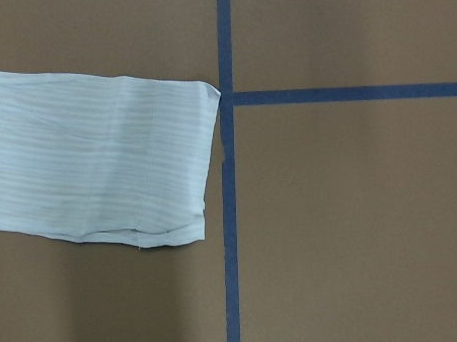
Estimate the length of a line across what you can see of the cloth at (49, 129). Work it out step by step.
True size ≈ 12.1 cm
Edge pixels: (39, 235), (55, 72)
Size in pixels = √((55 − 39)² + (235 − 72)²) = 164 px
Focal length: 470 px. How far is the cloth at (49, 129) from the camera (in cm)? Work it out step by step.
Distance from the camera = focal length × true size / size in pixels = 470 × 12.1 / 164 = 34.7 cm
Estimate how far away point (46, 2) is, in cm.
34.8
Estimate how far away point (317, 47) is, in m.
0.339
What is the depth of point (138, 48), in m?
0.346
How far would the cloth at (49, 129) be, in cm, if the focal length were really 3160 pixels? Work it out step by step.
Distance from the camera = focal length × true size / size in pixels = 3160 × 12.1 / 164 = 233.1 cm
